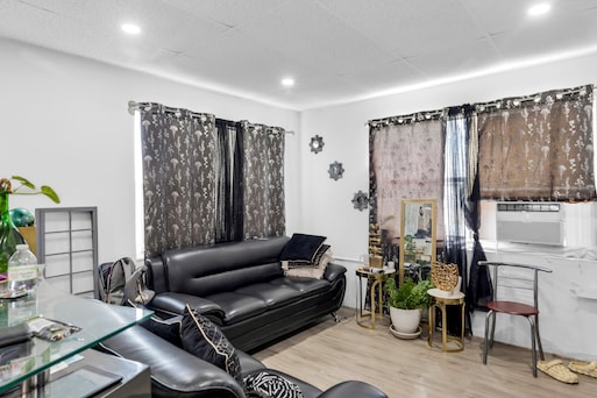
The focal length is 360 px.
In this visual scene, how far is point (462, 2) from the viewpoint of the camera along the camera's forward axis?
223 centimetres

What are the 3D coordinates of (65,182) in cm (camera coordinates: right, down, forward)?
(-192, -14, 301)

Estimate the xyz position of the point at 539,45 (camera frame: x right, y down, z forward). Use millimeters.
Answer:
(1950, -1239, 2928)

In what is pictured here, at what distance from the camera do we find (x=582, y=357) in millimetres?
3185

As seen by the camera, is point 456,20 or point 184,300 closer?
point 456,20

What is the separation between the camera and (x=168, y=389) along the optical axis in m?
1.12

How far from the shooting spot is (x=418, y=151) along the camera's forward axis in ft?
13.4

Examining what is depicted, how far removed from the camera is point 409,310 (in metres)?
3.69

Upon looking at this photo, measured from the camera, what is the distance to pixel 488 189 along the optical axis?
3615 mm

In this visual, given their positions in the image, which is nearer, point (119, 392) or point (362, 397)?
point (119, 392)

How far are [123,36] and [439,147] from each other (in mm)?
3152

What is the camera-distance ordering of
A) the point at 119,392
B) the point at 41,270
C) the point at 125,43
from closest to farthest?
1. the point at 119,392
2. the point at 41,270
3. the point at 125,43

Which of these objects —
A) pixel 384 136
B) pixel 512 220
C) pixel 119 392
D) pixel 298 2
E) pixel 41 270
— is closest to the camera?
pixel 119 392

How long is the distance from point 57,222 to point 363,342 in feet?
9.76

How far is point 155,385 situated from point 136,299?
1.99 metres

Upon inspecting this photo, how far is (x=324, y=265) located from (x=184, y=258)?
1612 mm

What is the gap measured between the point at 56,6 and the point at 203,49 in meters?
1.02

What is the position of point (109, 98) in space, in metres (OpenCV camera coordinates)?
(-1.71, -0.91, 3.30)

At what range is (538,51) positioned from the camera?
3.05m

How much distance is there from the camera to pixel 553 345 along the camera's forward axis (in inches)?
131

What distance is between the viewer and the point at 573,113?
10.4ft

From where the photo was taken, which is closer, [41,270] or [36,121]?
[41,270]

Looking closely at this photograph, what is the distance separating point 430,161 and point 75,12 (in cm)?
343
